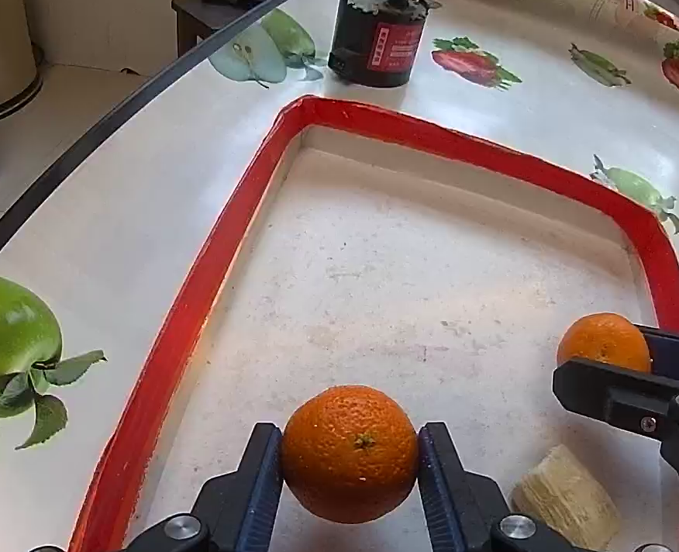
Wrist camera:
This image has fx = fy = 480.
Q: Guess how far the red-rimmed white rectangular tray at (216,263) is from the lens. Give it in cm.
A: Roughly 16.4cm.
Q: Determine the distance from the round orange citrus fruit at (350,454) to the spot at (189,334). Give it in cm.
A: Roughly 7.1cm.
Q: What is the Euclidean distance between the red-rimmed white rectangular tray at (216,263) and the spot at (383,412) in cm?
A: Roughly 8.3cm.
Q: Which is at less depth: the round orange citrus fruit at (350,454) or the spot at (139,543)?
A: The spot at (139,543).
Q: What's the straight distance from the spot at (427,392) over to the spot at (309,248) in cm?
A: Roughly 7.7cm.
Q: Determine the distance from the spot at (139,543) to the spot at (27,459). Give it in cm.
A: Roughly 8.9cm.
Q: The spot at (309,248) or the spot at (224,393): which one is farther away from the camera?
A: The spot at (309,248).
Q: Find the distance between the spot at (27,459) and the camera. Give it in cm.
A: Roughly 12.6cm.
